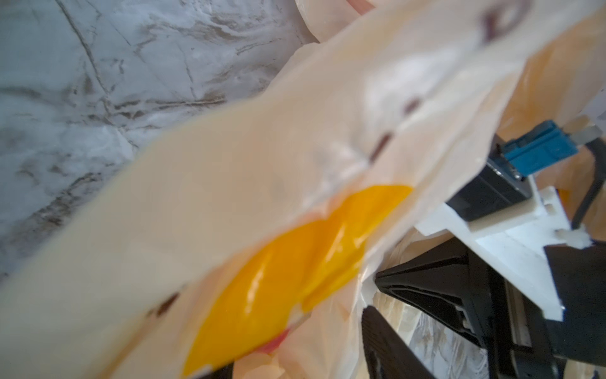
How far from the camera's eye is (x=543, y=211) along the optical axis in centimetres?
8.1

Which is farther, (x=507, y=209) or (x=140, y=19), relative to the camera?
(x=140, y=19)

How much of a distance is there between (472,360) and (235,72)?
0.418 m

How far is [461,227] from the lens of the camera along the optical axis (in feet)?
0.288

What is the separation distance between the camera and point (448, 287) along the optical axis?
0.447ft

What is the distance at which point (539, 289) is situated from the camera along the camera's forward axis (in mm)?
93

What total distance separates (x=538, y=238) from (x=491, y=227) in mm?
33

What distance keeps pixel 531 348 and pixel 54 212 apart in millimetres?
269

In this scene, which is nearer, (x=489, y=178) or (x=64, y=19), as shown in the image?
(x=489, y=178)

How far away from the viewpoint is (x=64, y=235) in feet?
0.418

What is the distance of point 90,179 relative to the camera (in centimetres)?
13.6

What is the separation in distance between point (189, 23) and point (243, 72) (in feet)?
0.174

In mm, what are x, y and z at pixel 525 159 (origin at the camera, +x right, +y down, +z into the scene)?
(88, -14, 82)

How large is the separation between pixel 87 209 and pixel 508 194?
0.220 metres

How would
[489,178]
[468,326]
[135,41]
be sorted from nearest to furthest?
[489,178] < [468,326] < [135,41]

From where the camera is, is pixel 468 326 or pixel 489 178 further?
pixel 468 326

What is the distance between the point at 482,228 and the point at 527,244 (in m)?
0.032

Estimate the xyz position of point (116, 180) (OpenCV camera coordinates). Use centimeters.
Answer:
(-12.0, -1.1, 14.0)

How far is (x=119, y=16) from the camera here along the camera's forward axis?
15.6cm

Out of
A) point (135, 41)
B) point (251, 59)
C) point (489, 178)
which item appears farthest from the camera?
point (251, 59)

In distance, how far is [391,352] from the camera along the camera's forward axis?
2.66 inches

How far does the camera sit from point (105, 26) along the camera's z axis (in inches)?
5.96

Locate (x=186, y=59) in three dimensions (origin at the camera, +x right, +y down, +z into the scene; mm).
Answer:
(-91, -104, 172)
